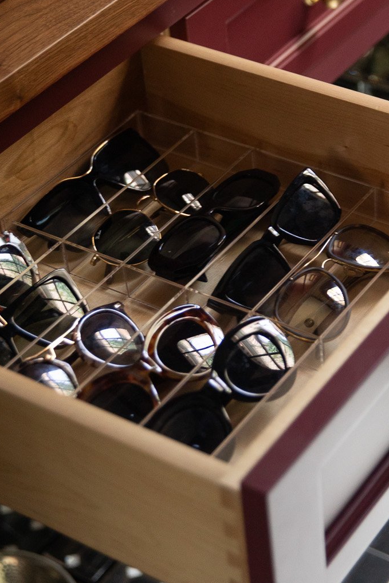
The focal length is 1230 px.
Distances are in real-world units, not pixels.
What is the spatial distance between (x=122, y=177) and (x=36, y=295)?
0.64ft

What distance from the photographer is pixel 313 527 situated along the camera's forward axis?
853 mm

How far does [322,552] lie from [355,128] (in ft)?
1.37

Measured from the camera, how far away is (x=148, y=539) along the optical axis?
34.3 inches

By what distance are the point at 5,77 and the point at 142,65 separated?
0.80ft

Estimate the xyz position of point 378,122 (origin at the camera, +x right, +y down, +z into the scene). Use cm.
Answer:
(17, -15, 110)

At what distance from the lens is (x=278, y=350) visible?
992 millimetres

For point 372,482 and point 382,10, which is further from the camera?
point 382,10

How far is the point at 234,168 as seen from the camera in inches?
48.4

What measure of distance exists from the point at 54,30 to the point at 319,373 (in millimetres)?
441

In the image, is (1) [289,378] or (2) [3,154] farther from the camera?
(2) [3,154]

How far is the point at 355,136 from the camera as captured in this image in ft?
3.69

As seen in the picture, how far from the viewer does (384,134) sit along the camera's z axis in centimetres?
110

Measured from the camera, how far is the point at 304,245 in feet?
3.71

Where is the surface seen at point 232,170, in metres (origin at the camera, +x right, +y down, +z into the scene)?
(0.04, -0.12, 1.23)

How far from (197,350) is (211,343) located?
0.5 inches

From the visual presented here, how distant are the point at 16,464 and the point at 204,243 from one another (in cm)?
29

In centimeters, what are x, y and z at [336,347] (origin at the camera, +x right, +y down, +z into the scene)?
(12, 5, 103)

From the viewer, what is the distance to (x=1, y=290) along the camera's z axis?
1.08 meters

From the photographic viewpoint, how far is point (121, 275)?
114 centimetres

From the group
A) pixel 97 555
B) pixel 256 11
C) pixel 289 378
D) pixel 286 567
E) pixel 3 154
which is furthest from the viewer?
pixel 97 555

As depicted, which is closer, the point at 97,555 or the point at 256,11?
the point at 256,11

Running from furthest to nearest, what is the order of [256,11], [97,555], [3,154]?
[97,555] > [256,11] > [3,154]
